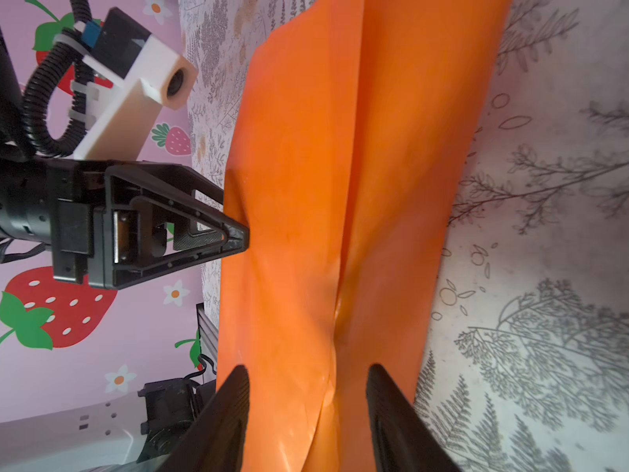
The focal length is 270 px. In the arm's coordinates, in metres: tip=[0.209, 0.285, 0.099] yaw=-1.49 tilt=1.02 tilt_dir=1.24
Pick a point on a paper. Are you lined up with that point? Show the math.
Paper: at (343, 164)
Where the gripper would land if lowered straight down: (447, 320)
Gap right in the image: about -0.006 m
Gap up in the image: about 0.074 m
Image right, in the arm's axes = (cos(yaw), sin(yaw)) = (cos(-1.49), sin(-1.49)) = (0.081, -0.997)
Image up, in the arm's axes = (-sin(yaw), cos(yaw)) = (0.997, 0.081)
Move = gap right * image right + gap up * image up = -0.006 * (0.081, -0.997) + 0.074 * (0.997, 0.081) = (0.073, 0.012) m
New position = tip + move = (0.209, 0.285) + (0.073, 0.012) = (0.282, 0.297) m
Length of the move = sqrt(0.073^2 + 0.012^2) = 0.074 m
Lined up (within 0.02 m)? 0.074 >= 0.02, so no
